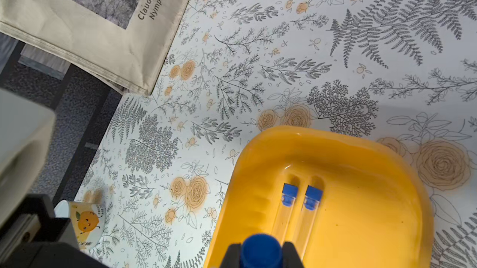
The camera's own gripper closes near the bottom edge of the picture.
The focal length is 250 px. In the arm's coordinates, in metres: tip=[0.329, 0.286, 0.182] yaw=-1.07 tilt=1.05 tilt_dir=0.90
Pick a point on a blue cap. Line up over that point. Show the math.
Blue cap: at (262, 259)
Going straight down, the gripper lands at: (364, 254)
Error right in the image ≈ 0.008 m (as if seen from straight overhead; perspective puts the point's pixel left of the landing spot)
Error up in the image ≈ 0.000 m
Image right, in the arm's axes = (cos(yaw), sin(yaw)) = (cos(-1.07), sin(-1.07)) = (0.480, -0.877)
Image up, in the arm's axes = (-sin(yaw), cos(yaw)) = (0.877, 0.480)
Move = error right × image right + error up × image up = 0.008 × (0.480, -0.877) + 0.000 × (0.877, 0.480) = (0.004, -0.007) m
New position = tip + move = (0.329, 0.286) + (0.004, -0.007) = (0.333, 0.279) m
Distance to move = √(0.004² + (-0.007)²) = 0.008 m
Lined up before moving (within 0.02 m)? 0.008 < 0.02, so yes
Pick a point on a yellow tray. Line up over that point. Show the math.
Yellow tray: at (367, 256)
Going straight down, the gripper lands at: (364, 254)
Error right in the image ≈ 0.003 m
Error up in the image ≈ -0.001 m
Image right, in the arm's axes = (cos(yaw), sin(yaw)) = (cos(-1.07), sin(-1.07)) = (0.480, -0.877)
Image up, in the arm's axes = (-sin(yaw), cos(yaw)) = (0.877, 0.480)
Move = error right × image right + error up × image up = 0.003 × (0.480, -0.877) + (-0.001) × (0.877, 0.480) = (0.001, -0.003) m
New position = tip + move = (0.329, 0.286) + (0.001, -0.003) = (0.330, 0.283) m
Distance to move = √(0.001² + (-0.003)²) = 0.003 m
Lined up before moving (within 0.02 m)? 0.003 < 0.02, so yes
